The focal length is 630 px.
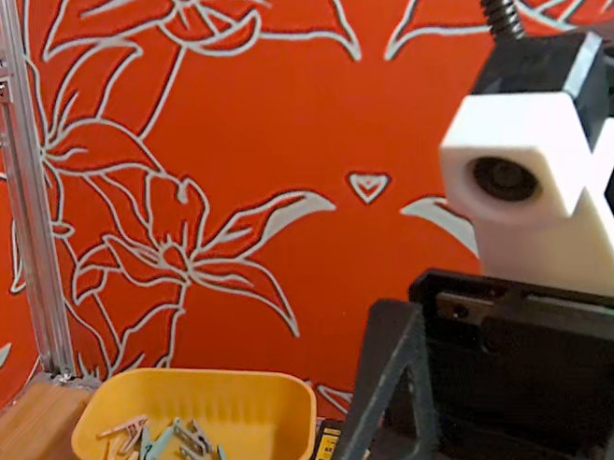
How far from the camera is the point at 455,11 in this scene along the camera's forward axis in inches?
25.49

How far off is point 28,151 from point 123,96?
155 mm

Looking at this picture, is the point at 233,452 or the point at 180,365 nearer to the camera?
the point at 233,452

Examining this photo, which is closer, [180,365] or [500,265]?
[500,265]

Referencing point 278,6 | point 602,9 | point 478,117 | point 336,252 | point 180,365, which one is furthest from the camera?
point 180,365

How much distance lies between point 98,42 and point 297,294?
373 mm

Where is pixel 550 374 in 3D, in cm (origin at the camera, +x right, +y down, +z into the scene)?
(8.1, 4.7, 22.6)

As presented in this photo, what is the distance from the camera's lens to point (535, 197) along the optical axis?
18.9 cm

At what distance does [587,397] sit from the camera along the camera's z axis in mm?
223

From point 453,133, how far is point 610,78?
0.207 ft

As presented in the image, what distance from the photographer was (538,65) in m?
0.189

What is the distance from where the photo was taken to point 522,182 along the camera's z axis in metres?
0.189

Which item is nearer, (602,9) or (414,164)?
(602,9)

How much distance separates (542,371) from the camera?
0.227m

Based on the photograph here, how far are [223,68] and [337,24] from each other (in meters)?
0.133

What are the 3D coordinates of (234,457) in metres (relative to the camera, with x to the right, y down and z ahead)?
(-0.083, 0.237, 0.674)

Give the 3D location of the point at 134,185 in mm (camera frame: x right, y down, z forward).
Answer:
(-224, -53, 787)

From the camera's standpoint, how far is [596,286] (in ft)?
0.733

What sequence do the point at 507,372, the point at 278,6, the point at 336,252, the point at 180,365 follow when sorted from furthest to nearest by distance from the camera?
the point at 180,365 > the point at 336,252 > the point at 278,6 > the point at 507,372

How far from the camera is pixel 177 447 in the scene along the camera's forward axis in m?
0.677

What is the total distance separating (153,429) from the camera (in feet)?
2.309

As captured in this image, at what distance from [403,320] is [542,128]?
0.082 metres

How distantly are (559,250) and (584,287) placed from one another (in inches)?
0.81
